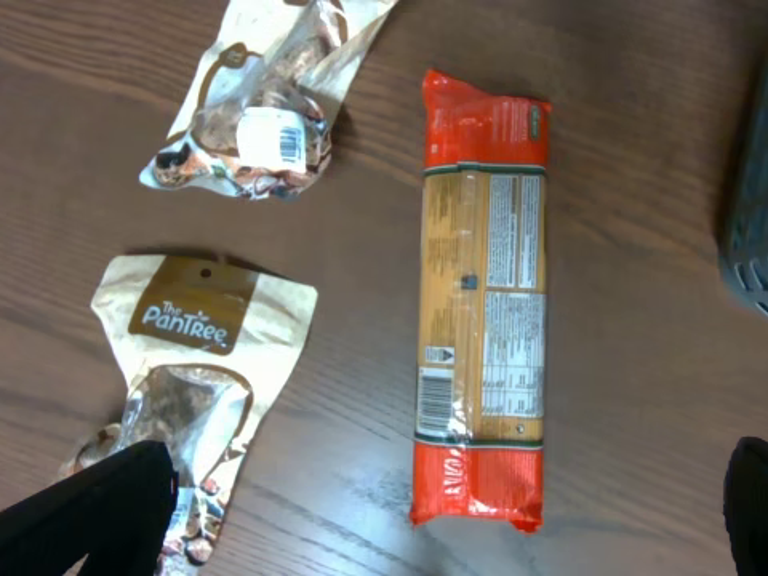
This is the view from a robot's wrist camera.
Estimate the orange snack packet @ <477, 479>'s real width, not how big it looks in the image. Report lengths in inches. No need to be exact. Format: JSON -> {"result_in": 3}
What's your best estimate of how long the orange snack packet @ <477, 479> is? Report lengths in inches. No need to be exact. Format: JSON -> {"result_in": 11}
